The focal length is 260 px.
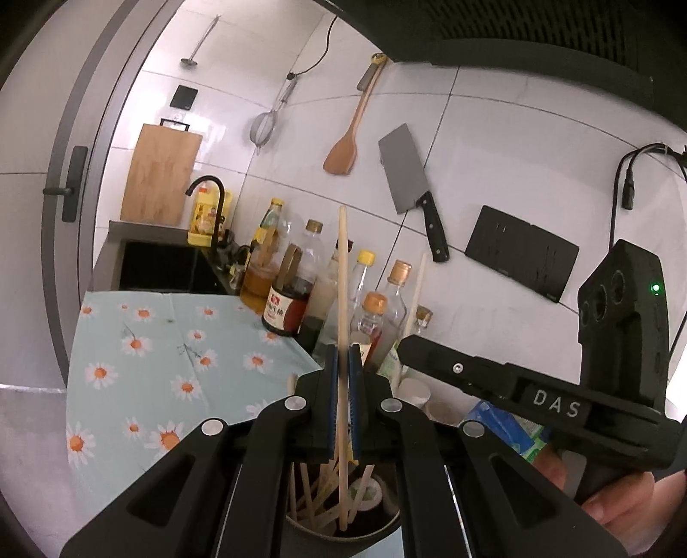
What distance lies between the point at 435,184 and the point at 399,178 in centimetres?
7.6

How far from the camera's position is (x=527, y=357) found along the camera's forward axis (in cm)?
31.9

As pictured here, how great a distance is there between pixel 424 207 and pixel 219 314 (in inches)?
19.01

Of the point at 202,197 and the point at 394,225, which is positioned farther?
the point at 202,197

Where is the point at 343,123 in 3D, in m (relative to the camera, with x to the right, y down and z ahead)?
(-0.005, -0.429, 0.600)

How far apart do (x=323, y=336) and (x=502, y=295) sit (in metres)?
0.335

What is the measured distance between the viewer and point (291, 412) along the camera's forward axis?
0.075 meters

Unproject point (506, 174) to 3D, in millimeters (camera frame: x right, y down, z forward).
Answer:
(261, -182, 342)

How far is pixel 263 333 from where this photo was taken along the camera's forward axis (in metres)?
0.558

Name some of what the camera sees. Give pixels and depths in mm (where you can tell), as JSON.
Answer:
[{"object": "holder cup", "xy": [343, 530]}, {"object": "upright chopstick", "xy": [342, 274], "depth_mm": 134}]

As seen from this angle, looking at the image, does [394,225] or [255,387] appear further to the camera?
[394,225]

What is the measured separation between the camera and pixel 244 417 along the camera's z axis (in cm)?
32.9

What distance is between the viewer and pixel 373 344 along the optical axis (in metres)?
0.435

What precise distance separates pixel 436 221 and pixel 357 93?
17.73 inches

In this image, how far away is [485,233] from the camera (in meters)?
0.367

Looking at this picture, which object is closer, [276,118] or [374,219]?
[374,219]

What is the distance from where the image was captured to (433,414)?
352mm

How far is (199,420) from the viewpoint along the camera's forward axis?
28.6cm
